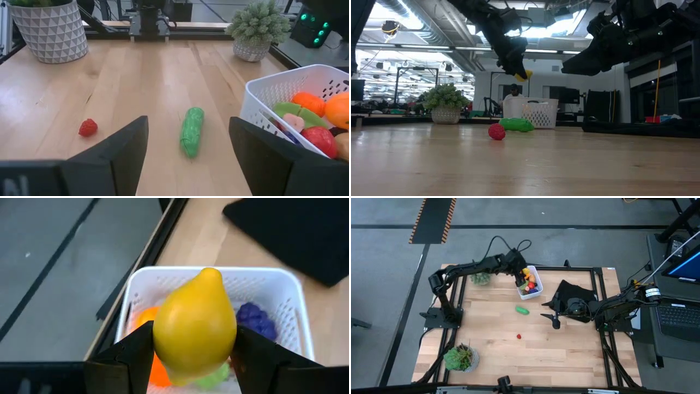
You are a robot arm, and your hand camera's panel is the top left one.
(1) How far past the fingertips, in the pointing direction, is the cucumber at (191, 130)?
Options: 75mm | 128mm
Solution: 128mm
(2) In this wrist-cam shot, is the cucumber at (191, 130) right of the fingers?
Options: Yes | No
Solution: Yes
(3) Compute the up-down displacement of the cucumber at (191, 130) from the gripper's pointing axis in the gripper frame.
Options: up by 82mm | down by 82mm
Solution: down by 82mm
